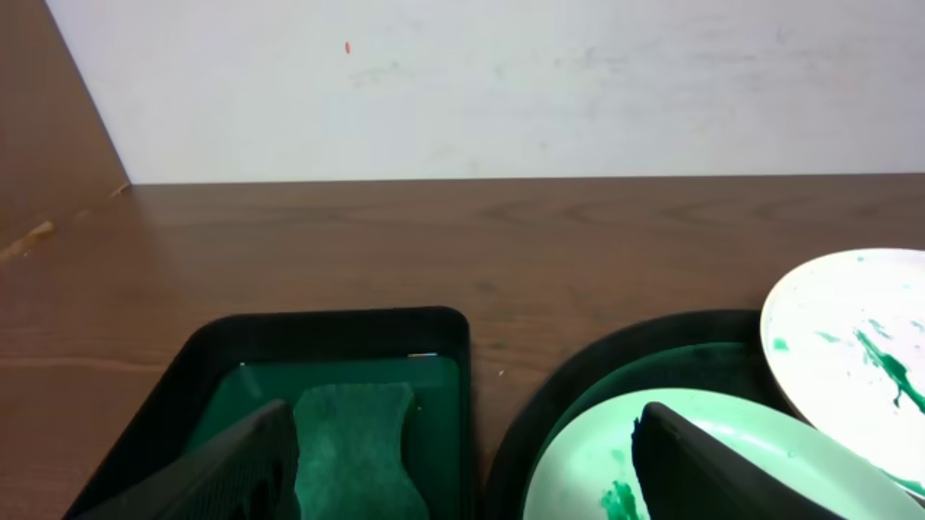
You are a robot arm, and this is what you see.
The sponge seen at [354, 484] lies roughly 170 millimetres from the fingertips.
In the camera picture, the vertical way to aim at the plate seen at [583, 478] is down.
Depth-wise, along the approach, the plate seen at [583, 478] lies in front of the fingers by 101 millimetres.
In the left-right direction, the plate seen at [583, 478] is displaced from the claw by 63 millimetres to the right.
